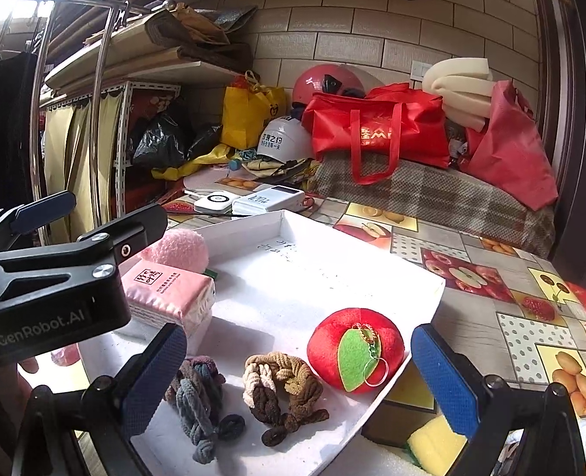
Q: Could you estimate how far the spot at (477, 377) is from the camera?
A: 2.5 in
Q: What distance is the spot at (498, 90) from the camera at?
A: 18.4 in
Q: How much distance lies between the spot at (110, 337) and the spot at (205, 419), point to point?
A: 4.8 in
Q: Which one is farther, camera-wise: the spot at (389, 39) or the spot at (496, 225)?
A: the spot at (389, 39)
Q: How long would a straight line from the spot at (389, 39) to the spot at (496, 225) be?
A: 31.2 in
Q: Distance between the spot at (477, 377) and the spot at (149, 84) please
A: 47.1 in
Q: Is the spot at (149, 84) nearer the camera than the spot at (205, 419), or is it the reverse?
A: the spot at (205, 419)
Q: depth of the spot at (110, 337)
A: 6.8 in
